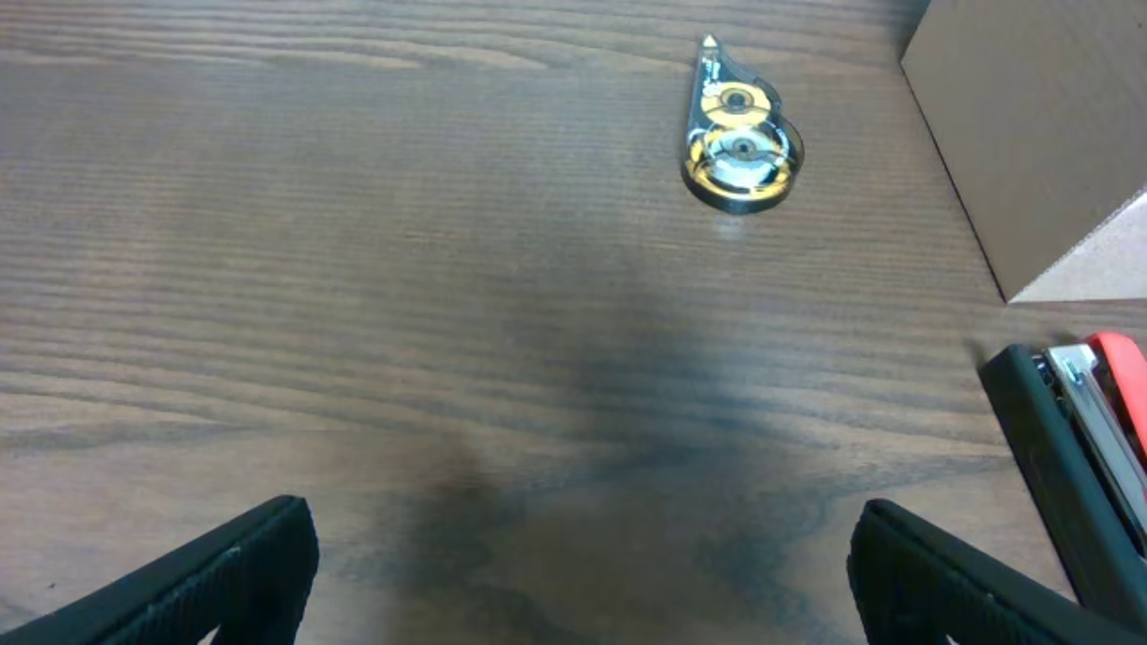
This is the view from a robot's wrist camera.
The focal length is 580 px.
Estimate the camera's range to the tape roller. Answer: About 22.8 centimetres
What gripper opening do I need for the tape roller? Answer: About 4.5 centimetres
